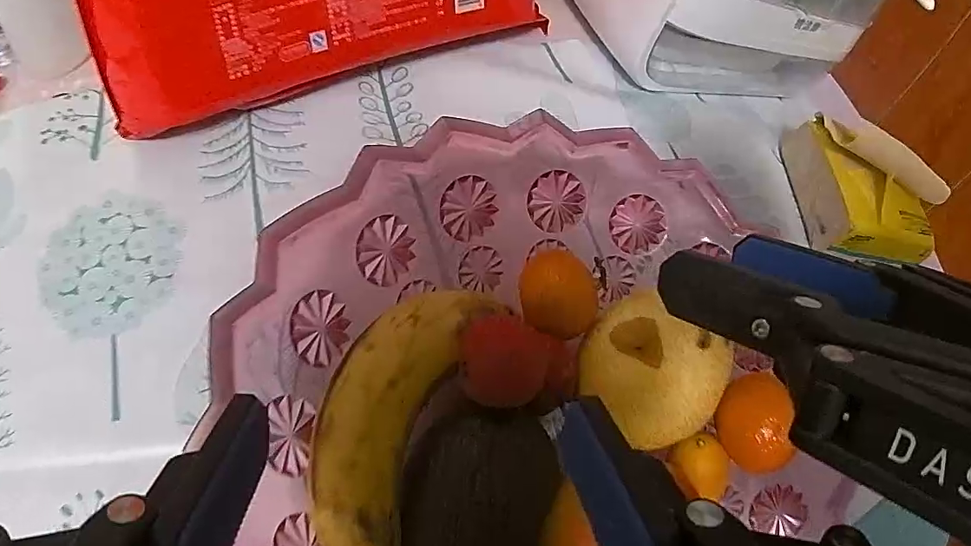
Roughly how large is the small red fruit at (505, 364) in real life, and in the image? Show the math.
Physical size ~ 3.3 cm
Opposite edges: (505, 313), (505, 408)
Size in pixels = 408 - 313 = 95 px
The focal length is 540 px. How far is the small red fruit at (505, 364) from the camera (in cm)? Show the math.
Depth = focal length * physical size / size in pixels = 540 * 3.3 / 95 = 18.8 cm
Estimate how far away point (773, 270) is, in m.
0.144
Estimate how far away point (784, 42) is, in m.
0.284
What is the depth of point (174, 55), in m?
0.240
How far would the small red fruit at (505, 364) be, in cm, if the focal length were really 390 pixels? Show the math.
Depth = focal length * physical size / size in pixels = 390 * 3.3 / 95 = 13.5 cm
